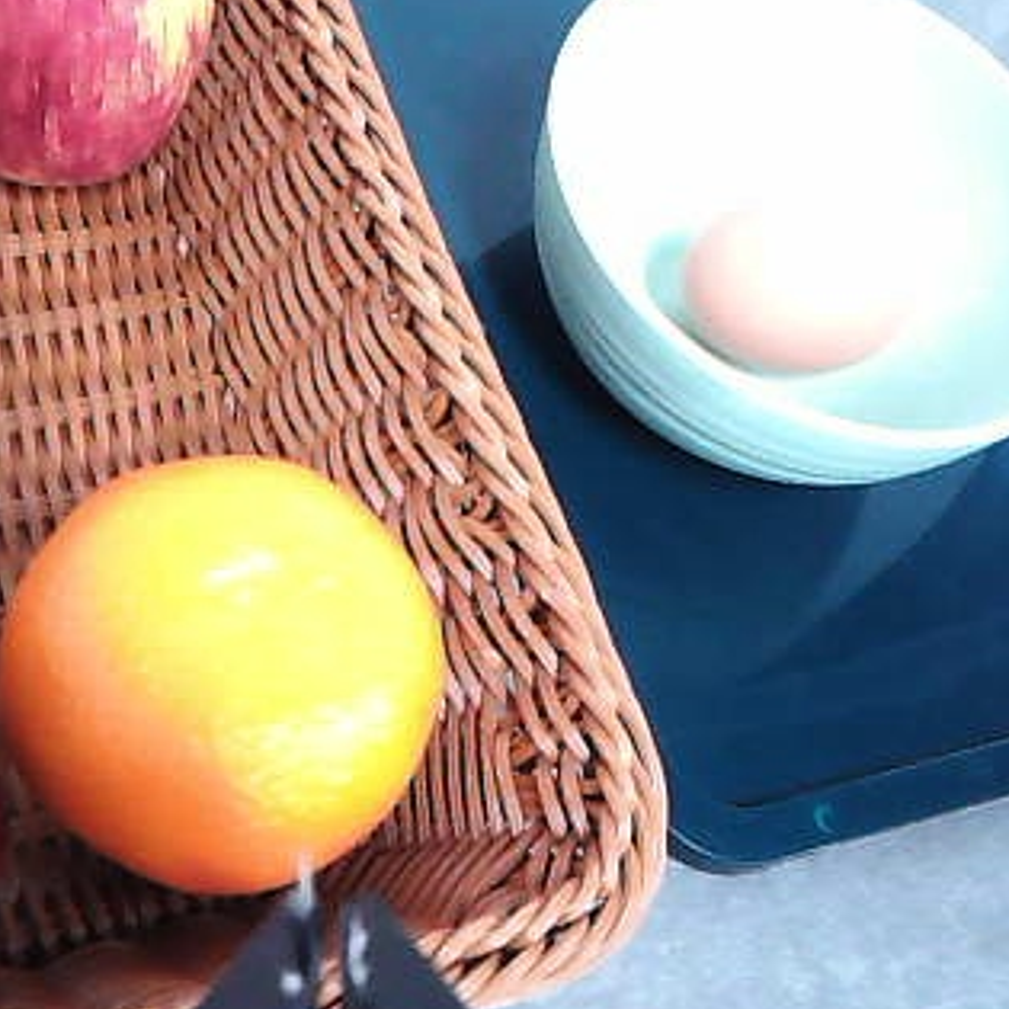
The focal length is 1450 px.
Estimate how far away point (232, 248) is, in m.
0.325
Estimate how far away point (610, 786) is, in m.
0.251
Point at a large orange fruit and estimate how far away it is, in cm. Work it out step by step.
Location: (219, 661)
Edges: (67, 518), (373, 824)
Apparent size = sqrt((373 - 67)**2 + (824 - 518)**2) = 433 px
Real size ~ 7.3 cm
Distance = focal length * real size / apparent size = 1450 * 7.3 / 433 = 24.4 cm
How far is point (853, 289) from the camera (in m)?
0.373
